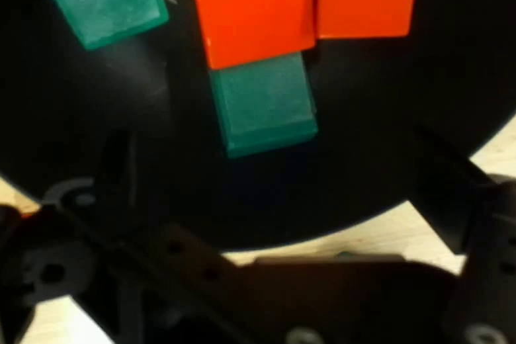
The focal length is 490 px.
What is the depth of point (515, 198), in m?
0.114
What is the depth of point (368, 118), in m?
0.169
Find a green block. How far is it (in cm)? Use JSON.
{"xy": [262, 90], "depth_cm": 16.6}
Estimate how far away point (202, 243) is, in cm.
9.1
